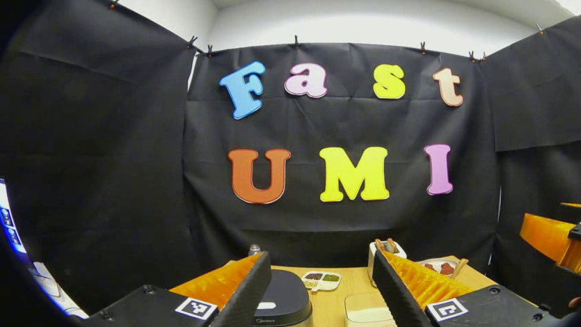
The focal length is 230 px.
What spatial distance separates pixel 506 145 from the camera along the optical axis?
717mm

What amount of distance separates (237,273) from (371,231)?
98.3cm

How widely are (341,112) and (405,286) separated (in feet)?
3.390

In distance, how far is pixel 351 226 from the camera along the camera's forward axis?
986 mm

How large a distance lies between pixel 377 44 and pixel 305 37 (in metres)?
0.435

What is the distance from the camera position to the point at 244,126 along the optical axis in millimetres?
1118

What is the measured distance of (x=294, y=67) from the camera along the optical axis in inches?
42.56

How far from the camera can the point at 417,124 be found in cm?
94.1

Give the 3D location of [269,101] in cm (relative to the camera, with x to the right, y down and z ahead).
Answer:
(-11.5, -36.0, 110.3)

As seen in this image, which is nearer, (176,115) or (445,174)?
(445,174)

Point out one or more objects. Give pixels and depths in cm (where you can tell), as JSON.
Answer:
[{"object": "small divided dish", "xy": [321, 280], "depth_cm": 74.4}, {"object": "chopstick holder", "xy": [373, 265]}, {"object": "rice cooker", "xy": [276, 316], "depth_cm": 32.3}, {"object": "plate", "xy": [438, 264], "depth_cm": 69.4}, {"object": "shallow rice container", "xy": [368, 318], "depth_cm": 44.0}]

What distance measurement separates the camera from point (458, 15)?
1.019 meters

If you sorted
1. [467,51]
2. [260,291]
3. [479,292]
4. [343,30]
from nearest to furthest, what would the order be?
[479,292] → [260,291] → [467,51] → [343,30]

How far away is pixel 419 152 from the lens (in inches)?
36.89

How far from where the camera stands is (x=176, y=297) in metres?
0.073

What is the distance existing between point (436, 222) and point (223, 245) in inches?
43.23

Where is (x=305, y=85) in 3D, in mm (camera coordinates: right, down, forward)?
(64, -450, 1074)

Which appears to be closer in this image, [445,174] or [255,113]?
[445,174]
